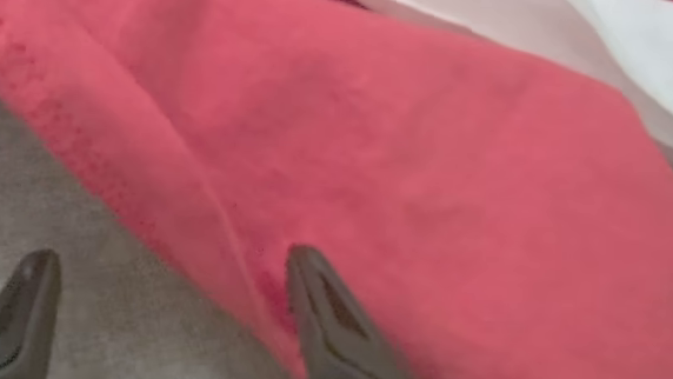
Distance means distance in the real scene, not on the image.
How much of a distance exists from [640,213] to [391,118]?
5.3 cm

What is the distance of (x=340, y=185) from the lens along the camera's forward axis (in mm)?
119

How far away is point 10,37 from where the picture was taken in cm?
7.8

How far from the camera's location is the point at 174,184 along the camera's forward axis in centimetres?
9.1

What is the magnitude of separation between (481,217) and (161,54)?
0.070 metres

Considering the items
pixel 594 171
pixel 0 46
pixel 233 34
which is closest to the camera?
pixel 0 46

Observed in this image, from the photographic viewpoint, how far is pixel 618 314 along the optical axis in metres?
0.125

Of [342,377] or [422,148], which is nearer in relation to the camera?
[342,377]

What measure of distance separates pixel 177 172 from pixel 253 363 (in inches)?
1.92

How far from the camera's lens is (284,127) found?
0.116 m

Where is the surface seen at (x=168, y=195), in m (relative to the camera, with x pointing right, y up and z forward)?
(-0.027, -0.001, 0.091)

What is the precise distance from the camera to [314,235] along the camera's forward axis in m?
0.117

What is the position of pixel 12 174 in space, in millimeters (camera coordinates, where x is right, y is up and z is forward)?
(-71, 4, 116)

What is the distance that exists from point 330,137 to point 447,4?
0.059 m

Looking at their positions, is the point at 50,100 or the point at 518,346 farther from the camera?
the point at 518,346

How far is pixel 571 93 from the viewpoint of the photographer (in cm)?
13.9

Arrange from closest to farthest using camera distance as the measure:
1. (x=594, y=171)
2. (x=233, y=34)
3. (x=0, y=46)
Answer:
(x=0, y=46)
(x=233, y=34)
(x=594, y=171)

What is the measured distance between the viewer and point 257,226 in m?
0.114

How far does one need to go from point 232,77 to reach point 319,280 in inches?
1.74

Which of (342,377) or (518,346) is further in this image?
(518,346)

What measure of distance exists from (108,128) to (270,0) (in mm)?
48

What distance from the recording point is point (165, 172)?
9.0 centimetres

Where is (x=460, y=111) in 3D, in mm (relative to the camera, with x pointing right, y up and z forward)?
(24, 16, 128)
